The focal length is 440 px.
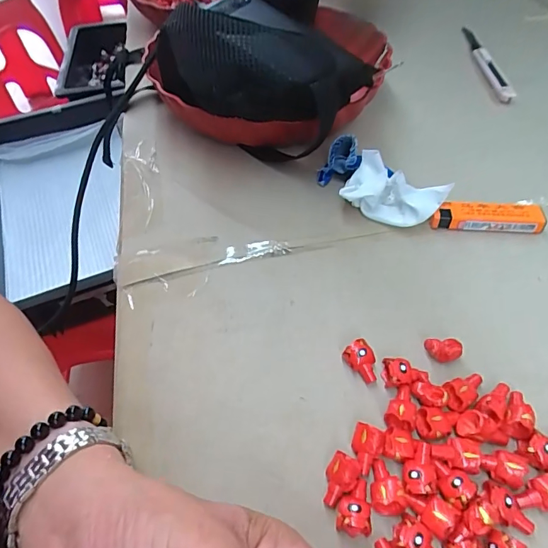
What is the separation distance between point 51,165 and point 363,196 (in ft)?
2.143

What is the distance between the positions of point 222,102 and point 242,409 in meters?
0.232

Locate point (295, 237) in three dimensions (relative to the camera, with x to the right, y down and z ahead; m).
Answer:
(0.016, -0.028, 0.338)

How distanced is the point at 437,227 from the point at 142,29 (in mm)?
471

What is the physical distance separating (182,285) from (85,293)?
0.968ft

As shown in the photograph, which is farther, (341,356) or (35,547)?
(341,356)

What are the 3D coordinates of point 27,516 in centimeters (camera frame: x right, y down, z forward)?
(-10.4, 10.3, 18.5)

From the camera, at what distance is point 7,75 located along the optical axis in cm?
163.6

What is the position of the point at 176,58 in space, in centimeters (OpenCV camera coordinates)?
(-8.0, -17.7, 35.9)

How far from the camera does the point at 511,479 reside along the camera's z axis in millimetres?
220

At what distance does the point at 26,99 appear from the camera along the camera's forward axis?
1665mm

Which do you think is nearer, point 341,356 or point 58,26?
point 341,356

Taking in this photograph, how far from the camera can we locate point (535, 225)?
32.5 cm

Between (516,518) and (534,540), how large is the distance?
12 mm

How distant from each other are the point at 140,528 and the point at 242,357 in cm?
13.2

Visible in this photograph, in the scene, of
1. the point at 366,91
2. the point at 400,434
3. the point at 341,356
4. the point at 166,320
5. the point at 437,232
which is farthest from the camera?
the point at 366,91

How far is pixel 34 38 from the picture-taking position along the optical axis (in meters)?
1.535

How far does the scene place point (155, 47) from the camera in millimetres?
406

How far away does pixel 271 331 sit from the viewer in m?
0.287

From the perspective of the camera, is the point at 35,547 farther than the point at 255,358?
No

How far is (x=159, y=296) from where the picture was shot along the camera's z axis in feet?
1.049

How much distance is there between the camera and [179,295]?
317mm

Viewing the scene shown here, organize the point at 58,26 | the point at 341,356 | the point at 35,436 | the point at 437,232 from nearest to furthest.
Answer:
1. the point at 35,436
2. the point at 341,356
3. the point at 437,232
4. the point at 58,26
